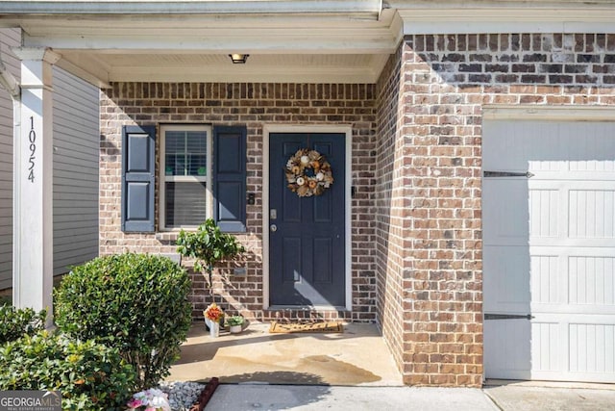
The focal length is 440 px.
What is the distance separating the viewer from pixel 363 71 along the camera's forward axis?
198 inches

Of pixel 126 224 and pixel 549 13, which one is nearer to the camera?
pixel 549 13

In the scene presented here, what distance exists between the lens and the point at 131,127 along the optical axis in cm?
516

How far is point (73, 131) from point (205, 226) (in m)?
4.69

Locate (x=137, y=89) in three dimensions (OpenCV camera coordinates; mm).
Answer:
(-1986, -1361, 5180)

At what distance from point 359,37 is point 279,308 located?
3.10 meters

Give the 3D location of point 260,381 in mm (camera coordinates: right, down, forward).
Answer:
(-377, 1423, 3580)

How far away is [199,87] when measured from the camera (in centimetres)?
518

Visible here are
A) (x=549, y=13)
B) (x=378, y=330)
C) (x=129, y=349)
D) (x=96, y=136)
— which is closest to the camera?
(x=129, y=349)

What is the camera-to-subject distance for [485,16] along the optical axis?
11.4ft

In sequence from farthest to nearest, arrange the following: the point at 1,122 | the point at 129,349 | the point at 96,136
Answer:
the point at 96,136 > the point at 1,122 > the point at 129,349

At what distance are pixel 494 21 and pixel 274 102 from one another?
252 centimetres

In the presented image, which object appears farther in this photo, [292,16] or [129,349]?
[292,16]

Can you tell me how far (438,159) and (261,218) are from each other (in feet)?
7.68

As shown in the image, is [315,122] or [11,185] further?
[11,185]

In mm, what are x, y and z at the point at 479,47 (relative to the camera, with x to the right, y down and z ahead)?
(1378, -1259, 3533)

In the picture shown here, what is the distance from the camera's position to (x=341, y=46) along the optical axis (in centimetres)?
396

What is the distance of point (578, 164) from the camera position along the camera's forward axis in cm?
363

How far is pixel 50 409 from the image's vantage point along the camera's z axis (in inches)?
93.1

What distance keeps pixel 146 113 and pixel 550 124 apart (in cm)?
419

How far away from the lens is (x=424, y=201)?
3.54m

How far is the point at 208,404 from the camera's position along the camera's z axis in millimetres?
3164

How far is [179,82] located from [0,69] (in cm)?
187
